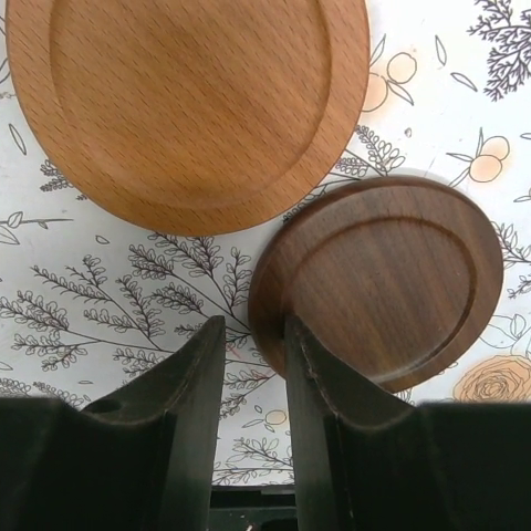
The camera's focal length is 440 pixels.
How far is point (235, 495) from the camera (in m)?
0.213
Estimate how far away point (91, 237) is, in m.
0.135
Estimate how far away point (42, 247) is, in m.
0.134
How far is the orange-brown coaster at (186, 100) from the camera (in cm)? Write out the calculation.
True size ≈ 8.7 cm
Opposite edges: (25, 118), (358, 118)
Apparent size = 358 - 25 = 333 px
Distance from the camera = focal length * true size / apparent size = 440 * 8.7 / 333 = 11.5 cm
